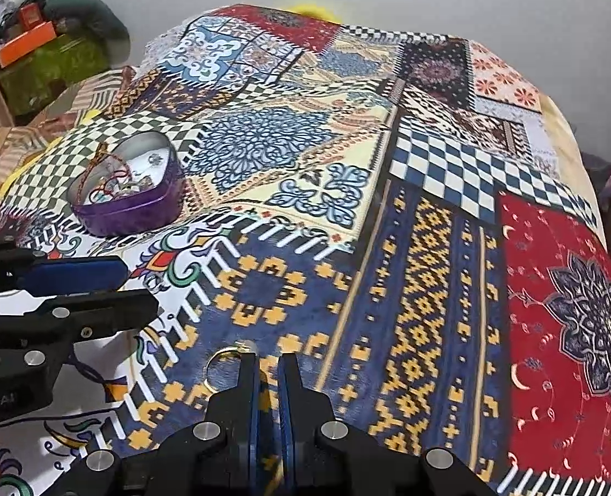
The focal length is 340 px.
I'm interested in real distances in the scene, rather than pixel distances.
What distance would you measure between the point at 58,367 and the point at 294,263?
0.384 feet

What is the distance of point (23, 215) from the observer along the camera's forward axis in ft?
0.867

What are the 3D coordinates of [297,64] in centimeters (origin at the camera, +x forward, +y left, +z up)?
(52.7, 0.5, 31.9)

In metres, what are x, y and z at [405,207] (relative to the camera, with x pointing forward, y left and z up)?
(0.203, -0.062, 0.025)

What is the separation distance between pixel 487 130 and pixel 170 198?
1.469ft

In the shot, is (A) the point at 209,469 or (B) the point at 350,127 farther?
(B) the point at 350,127

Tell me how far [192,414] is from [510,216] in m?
0.238

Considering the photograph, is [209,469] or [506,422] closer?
[209,469]

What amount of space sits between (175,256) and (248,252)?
3.8cm

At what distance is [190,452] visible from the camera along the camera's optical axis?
63mm

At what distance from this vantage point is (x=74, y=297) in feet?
0.371

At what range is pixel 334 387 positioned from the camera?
4.73 inches

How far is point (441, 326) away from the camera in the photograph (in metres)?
0.149

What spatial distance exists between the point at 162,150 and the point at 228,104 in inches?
8.23

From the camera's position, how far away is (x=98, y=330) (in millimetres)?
113

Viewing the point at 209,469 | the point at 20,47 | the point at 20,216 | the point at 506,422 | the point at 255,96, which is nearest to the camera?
the point at 209,469

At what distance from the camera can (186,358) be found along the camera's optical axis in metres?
0.128

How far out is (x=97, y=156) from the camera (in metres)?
0.239

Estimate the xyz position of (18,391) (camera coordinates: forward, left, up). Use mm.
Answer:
(64, 80, -39)

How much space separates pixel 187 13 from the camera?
118.5 cm

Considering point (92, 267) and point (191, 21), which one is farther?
point (191, 21)

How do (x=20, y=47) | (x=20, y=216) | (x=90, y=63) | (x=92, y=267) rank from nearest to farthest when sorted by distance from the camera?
(x=92, y=267), (x=20, y=216), (x=20, y=47), (x=90, y=63)

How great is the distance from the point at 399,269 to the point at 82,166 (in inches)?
12.13
